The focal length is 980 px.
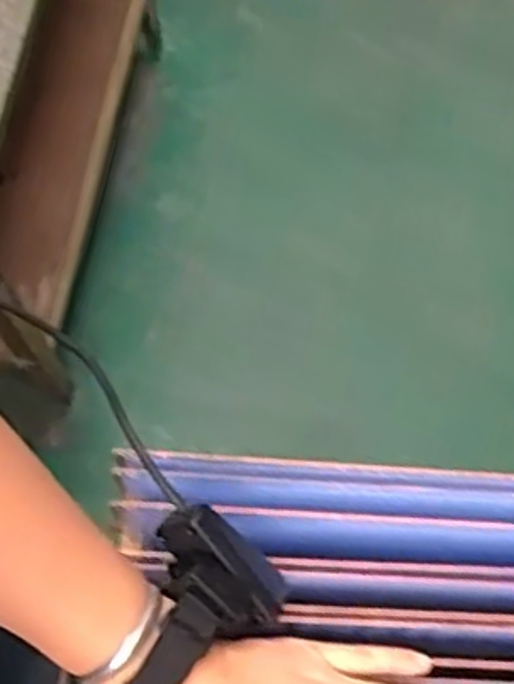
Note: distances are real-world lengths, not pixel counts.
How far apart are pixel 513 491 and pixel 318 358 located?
92.9 cm

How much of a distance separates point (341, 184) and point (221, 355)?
344mm

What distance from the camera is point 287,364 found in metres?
1.455

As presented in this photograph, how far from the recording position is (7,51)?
0.972 m

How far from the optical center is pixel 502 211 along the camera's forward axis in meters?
1.544

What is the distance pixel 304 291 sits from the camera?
150.5cm

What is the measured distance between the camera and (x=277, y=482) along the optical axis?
544 millimetres

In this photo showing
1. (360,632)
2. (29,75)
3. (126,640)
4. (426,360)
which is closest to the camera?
(126,640)

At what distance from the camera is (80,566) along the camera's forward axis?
1.429 ft

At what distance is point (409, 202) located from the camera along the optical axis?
1557 millimetres

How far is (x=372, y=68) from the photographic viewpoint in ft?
5.320

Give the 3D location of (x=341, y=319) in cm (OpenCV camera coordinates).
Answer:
(13.1, -3.2, 149.3)

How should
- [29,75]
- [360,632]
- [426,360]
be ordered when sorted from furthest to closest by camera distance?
[426,360]
[29,75]
[360,632]

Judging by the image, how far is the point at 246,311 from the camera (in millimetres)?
1480

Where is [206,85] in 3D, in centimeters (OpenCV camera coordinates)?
(-7.7, -40.2, 160.4)

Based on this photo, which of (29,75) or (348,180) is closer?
(29,75)

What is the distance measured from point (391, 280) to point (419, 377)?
0.163m

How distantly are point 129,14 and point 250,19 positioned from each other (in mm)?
326

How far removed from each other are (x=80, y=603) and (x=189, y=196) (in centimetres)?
113.3

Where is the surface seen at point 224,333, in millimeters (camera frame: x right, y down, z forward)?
(-46, -10, 1462)

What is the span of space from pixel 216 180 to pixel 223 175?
0.046ft

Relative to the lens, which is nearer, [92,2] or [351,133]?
[92,2]
